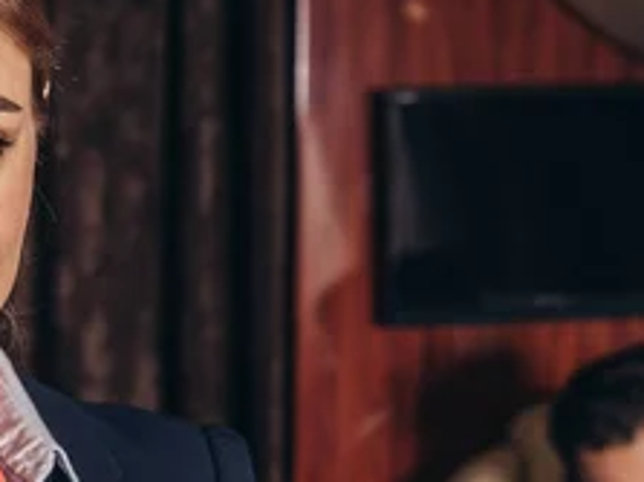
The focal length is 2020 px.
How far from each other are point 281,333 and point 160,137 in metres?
0.36

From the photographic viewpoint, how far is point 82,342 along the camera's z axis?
3088mm

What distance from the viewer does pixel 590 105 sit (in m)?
3.29

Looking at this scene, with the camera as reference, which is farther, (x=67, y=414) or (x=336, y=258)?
(x=336, y=258)

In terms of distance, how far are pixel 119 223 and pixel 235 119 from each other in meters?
0.25

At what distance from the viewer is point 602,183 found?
3.31 m

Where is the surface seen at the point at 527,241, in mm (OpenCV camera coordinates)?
(329, 0, 3271)

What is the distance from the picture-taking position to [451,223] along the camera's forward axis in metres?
3.21

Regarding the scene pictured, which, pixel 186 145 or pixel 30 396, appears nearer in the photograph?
pixel 30 396

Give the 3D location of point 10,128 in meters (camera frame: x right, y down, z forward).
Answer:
(-0.17, -0.06, 1.11)

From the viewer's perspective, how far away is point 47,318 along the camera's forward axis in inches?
122

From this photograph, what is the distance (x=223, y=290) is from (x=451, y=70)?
1.64ft

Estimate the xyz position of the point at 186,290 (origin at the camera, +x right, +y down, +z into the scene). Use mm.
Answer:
(-209, 76, 3115)

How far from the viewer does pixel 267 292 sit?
10.3 ft

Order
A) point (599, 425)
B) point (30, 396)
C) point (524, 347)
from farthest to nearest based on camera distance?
point (524, 347) → point (599, 425) → point (30, 396)

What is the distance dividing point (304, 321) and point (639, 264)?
583 millimetres

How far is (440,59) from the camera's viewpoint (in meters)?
3.21

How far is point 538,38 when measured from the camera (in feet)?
10.8

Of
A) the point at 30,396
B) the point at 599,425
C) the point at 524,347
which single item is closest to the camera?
the point at 30,396

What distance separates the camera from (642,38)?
128 inches

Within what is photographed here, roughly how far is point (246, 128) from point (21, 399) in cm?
192

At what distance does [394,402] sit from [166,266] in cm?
42
